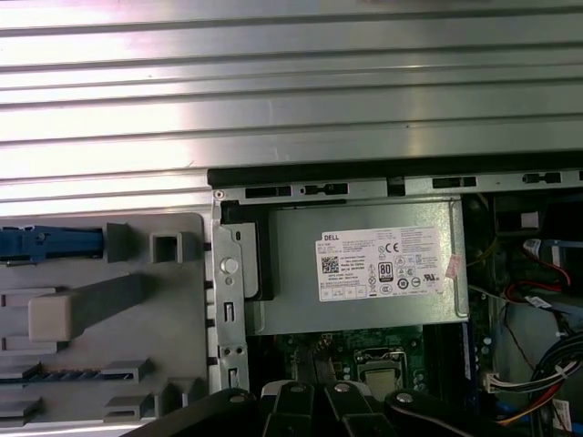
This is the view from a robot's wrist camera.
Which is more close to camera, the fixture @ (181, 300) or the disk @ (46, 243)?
the disk
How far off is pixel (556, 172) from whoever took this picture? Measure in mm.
217 mm
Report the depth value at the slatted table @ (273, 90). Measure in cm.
38.3 cm
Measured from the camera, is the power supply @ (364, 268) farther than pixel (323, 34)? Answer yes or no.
no
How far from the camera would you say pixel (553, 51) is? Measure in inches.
15.3 in
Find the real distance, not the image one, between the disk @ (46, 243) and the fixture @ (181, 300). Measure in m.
0.147 m
